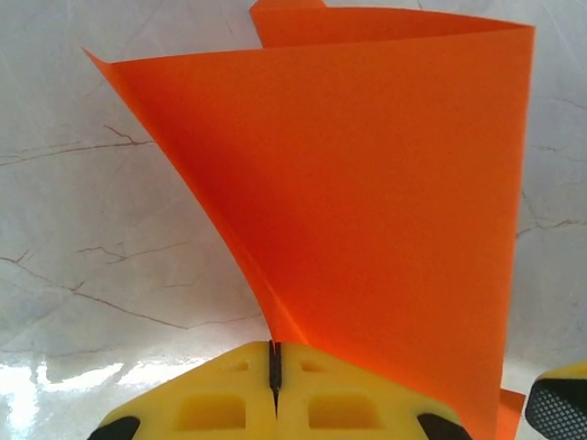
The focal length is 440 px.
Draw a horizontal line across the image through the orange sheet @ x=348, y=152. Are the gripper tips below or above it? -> below
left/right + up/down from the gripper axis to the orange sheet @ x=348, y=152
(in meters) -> right: 0.020 meters, then up: 0.032 meters
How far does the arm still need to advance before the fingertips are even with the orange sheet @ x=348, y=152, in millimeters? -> about 46 millimeters
